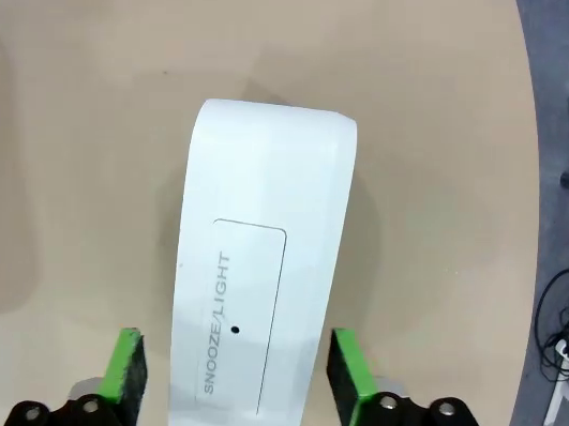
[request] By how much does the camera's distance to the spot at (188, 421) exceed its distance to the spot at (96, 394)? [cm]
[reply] 3.0 centimeters
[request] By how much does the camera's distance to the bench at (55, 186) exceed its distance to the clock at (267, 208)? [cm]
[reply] 6.8 centimeters
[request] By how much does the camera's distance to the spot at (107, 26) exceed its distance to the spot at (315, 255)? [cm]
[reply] 5.2 centimeters
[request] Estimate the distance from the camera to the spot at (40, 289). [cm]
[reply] 18.4 centimeters
